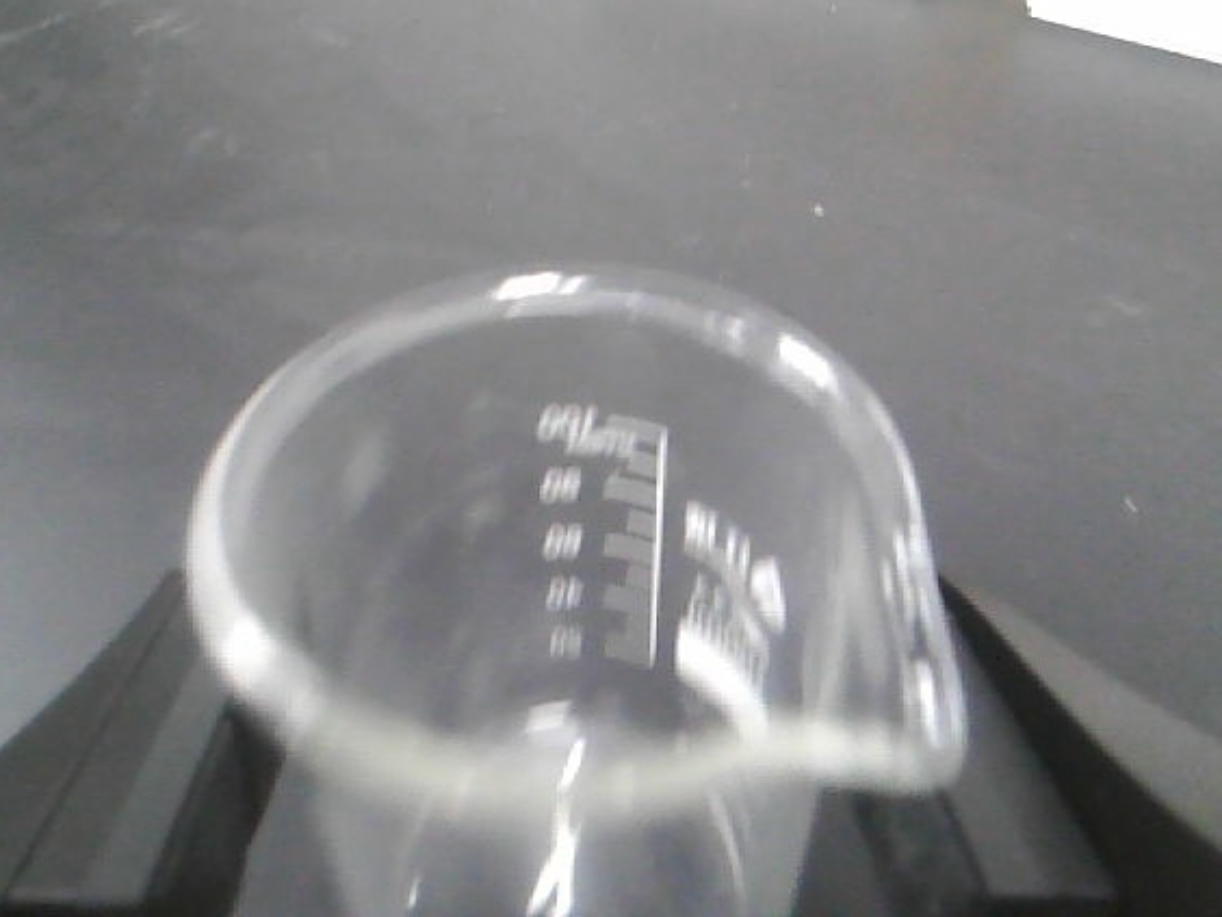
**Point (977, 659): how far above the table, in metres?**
Its height is 0.072m.

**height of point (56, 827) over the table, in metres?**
Its height is 0.087m.

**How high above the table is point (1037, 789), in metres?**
Its height is 0.077m.

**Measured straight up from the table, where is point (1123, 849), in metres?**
It's 0.082m up.

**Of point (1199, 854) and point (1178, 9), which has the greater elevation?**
Point (1199, 854) is higher.

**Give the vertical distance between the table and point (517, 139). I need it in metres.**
It's 0.000m up.

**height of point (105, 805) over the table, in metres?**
Its height is 0.086m.

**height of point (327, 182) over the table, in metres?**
Its height is 0.000m.

